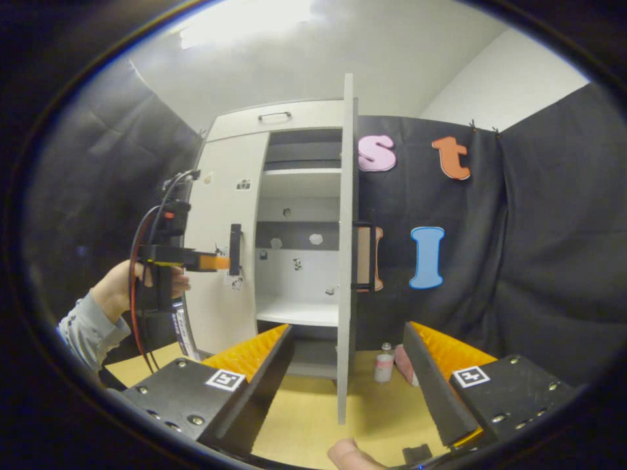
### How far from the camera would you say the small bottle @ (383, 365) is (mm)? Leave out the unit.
583

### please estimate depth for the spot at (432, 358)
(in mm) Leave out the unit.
81

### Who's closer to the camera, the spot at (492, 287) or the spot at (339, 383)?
spot at (339, 383)

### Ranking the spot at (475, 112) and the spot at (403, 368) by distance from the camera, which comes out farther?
spot at (475, 112)

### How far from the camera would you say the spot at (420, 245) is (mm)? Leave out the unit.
812

